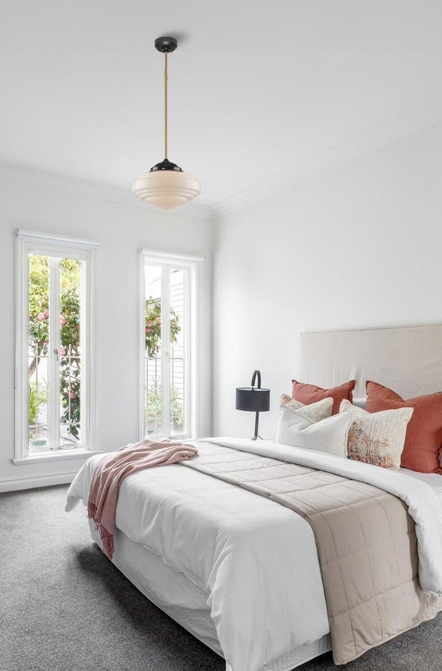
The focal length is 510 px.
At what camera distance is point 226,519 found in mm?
2020

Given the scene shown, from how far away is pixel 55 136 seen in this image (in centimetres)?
378

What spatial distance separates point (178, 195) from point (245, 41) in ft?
2.77

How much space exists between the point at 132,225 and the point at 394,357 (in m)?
2.89

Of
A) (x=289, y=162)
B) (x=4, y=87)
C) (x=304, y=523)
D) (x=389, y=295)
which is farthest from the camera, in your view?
(x=289, y=162)

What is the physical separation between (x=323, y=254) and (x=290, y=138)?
948mm

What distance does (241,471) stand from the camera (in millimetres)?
2699

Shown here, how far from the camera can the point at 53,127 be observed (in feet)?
11.9

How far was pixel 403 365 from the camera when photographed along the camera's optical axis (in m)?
3.38

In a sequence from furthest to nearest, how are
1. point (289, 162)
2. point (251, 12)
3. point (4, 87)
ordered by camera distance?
point (289, 162) → point (4, 87) → point (251, 12)

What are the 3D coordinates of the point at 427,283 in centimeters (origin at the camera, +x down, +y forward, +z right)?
(-34, 337, 136)

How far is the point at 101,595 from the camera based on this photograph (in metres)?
2.57

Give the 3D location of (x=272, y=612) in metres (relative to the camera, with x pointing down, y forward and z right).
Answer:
(0.98, 1.80, 0.18)

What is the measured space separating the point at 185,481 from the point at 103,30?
7.45 feet

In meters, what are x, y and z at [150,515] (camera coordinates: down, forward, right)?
(0.84, 2.38, -0.33)

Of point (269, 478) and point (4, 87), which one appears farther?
point (4, 87)

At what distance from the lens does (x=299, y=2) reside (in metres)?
2.33

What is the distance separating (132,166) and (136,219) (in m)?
0.78

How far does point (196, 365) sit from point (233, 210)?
166 cm

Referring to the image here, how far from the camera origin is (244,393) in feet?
14.4

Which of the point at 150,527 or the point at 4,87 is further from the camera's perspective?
the point at 4,87

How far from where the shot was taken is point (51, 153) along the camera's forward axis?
4.10m

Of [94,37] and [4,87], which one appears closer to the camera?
[94,37]
